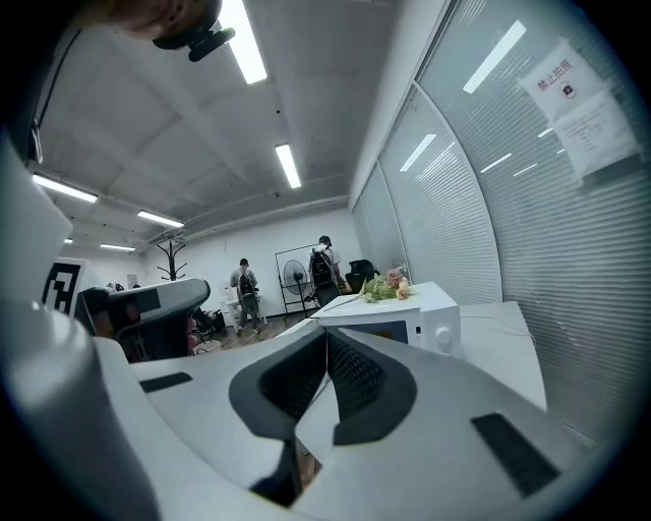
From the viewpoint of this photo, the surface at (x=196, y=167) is 2.72 meters away.
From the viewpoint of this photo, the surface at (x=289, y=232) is 4.72 meters away.
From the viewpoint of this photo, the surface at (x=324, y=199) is 4.04 meters away.
